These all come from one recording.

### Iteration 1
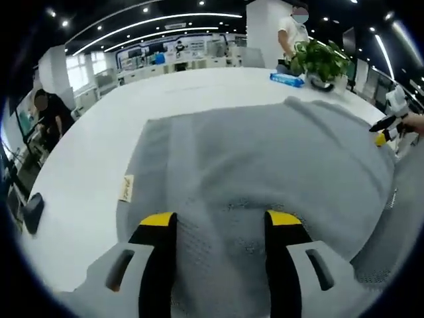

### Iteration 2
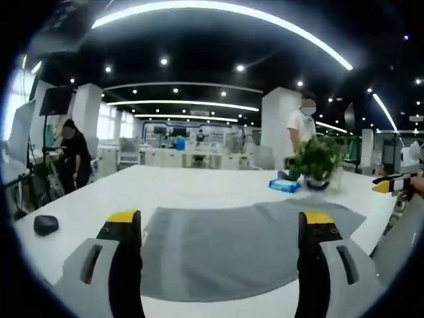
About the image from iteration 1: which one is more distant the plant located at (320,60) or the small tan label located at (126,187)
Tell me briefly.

That's the plant.

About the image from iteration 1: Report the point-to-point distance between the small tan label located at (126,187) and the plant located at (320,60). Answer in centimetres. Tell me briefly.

I'd say 85.8 cm.

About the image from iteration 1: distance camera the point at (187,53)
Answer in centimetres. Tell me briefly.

It's 256.5 cm away.

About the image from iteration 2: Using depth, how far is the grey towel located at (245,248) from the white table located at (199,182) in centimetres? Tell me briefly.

Close to 56.3 cm.

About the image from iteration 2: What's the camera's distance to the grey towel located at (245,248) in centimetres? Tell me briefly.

26.1 cm, roughly.

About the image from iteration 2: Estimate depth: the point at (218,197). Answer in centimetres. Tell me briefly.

That's 58.6 cm.

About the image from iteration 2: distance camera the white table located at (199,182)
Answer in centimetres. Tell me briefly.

The white table located at (199,182) sits about 79.5 cm away.

